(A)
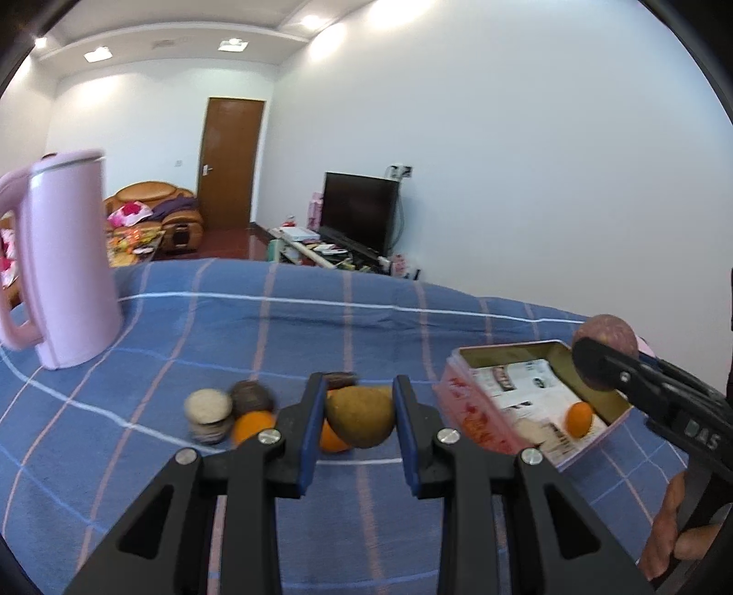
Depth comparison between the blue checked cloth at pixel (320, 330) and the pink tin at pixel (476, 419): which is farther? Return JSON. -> {"estimate": "blue checked cloth"}
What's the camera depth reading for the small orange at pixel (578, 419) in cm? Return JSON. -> {"estimate_cm": 20.4}
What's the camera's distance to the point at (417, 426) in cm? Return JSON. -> {"estimate_cm": 8.4}
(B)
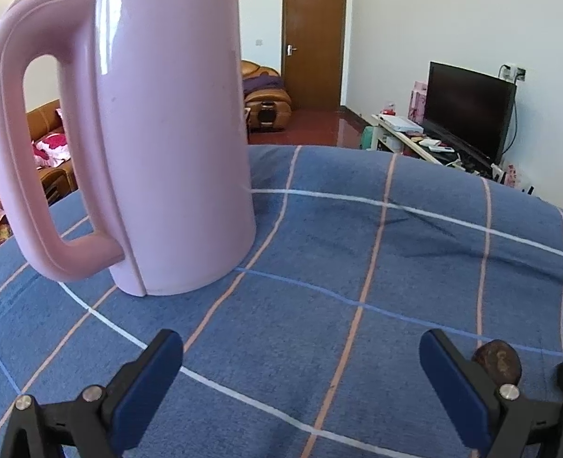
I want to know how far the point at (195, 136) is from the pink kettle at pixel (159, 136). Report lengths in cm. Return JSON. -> {"estimate_cm": 2.2}
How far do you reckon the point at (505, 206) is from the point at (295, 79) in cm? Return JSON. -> {"estimate_cm": 407.9}
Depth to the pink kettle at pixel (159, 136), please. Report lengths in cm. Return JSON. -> {"estimate_cm": 13.9}
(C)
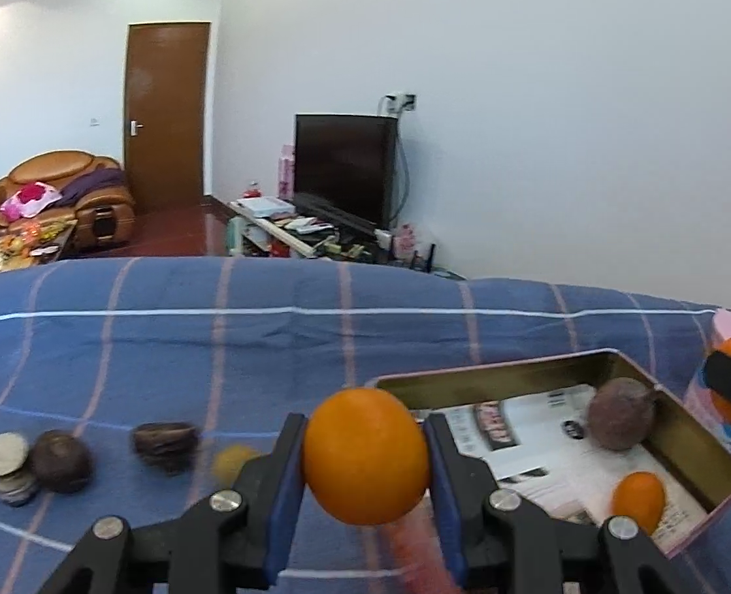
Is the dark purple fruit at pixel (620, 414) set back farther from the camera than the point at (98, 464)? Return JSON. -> {"estimate": true}
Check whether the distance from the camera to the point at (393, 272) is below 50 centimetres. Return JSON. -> {"estimate": true}
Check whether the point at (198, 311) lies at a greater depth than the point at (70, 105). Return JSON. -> {"estimate": false}
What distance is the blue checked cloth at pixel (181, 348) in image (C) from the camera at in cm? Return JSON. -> {"estimate_cm": 25.3}
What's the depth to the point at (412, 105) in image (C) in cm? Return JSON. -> {"estimate_cm": 147.6}
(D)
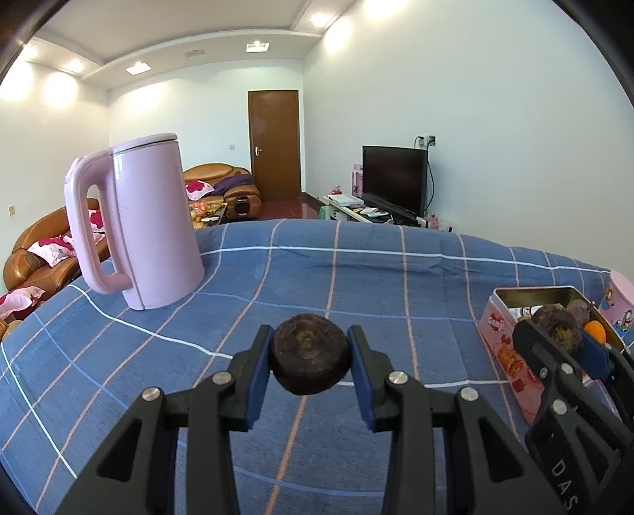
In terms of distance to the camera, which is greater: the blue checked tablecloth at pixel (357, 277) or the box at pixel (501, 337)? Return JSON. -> {"estimate": "blue checked tablecloth"}
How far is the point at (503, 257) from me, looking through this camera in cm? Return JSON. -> {"estimate_cm": 26.3}
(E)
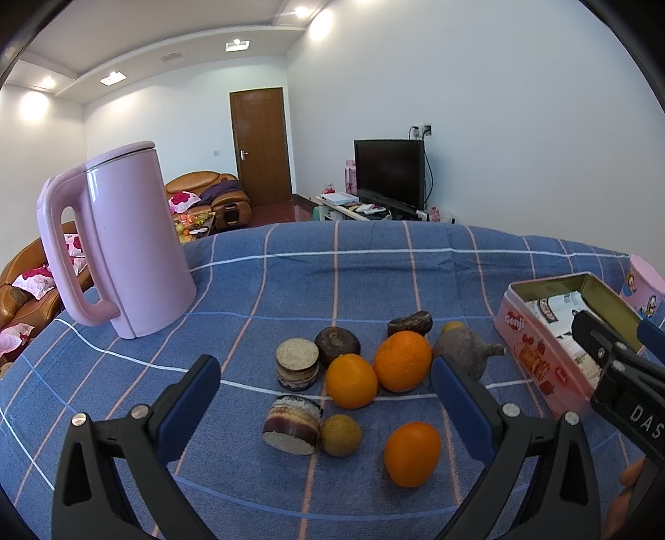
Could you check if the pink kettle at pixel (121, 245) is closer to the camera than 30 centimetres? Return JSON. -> {"estimate": true}
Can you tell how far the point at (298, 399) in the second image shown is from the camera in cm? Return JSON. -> {"estimate_cm": 12.8}
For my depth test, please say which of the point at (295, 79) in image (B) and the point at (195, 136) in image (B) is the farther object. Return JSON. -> {"estimate": "point at (295, 79) in image (B)"}
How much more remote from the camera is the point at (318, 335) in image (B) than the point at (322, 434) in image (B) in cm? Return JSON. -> {"estimate_cm": 5.0}
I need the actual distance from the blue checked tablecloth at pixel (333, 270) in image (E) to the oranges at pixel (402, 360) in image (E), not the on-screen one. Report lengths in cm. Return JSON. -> {"estimate_cm": 15.6}
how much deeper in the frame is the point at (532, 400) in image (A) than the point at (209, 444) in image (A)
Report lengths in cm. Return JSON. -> {"estimate_cm": 9.7}
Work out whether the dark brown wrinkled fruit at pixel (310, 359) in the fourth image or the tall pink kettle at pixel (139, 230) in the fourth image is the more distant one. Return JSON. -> {"estimate": "tall pink kettle"}
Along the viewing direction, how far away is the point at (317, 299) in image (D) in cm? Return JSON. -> {"estimate_cm": 28.2}
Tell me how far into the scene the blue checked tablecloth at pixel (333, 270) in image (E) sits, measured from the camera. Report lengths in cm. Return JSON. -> {"estimate_cm": 29.6}
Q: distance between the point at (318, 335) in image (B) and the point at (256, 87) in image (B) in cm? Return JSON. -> {"estimate_cm": 334.5}
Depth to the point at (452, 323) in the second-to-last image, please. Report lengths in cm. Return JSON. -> {"estimate_cm": 23.3}
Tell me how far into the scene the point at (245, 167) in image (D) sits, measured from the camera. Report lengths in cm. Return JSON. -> {"estimate_cm": 379.0}
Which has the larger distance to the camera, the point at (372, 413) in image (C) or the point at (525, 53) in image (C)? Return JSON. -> {"estimate": "point at (525, 53) in image (C)"}
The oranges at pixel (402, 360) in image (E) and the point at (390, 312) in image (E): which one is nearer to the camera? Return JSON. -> {"estimate": "oranges at pixel (402, 360) in image (E)"}
